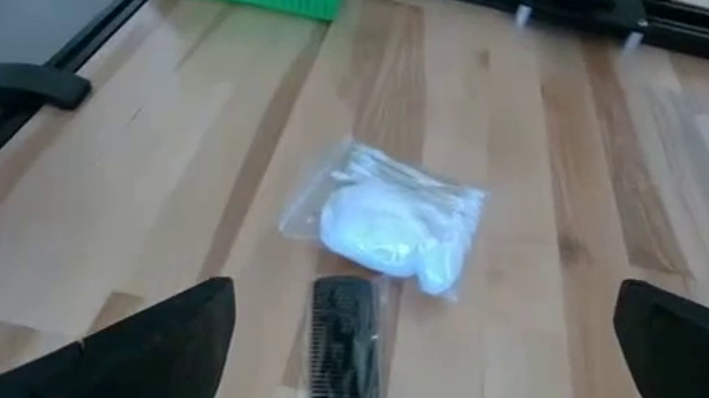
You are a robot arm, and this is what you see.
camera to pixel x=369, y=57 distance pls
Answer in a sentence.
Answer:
Pixel x=369, y=57 is at a depth of 41.2 cm.
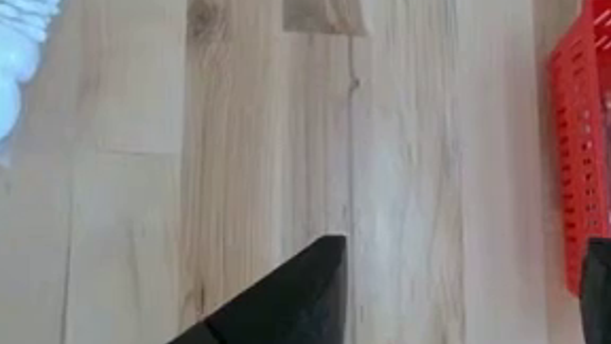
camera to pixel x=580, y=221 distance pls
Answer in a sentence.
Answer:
Pixel x=580, y=221 is at a depth of 31.4 cm.
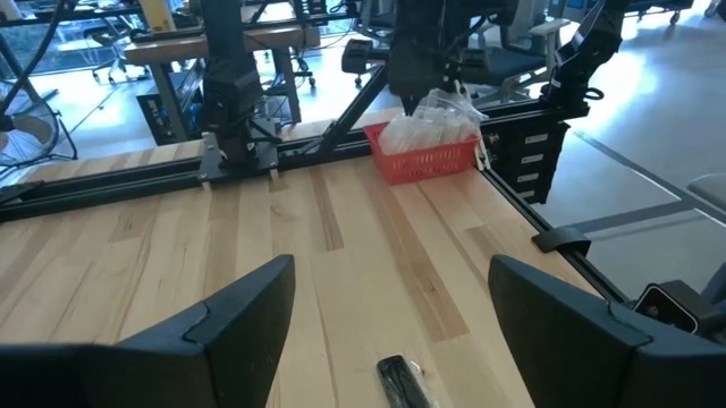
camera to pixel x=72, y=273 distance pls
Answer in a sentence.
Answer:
Pixel x=72, y=273 is at a depth of 44.9 cm.
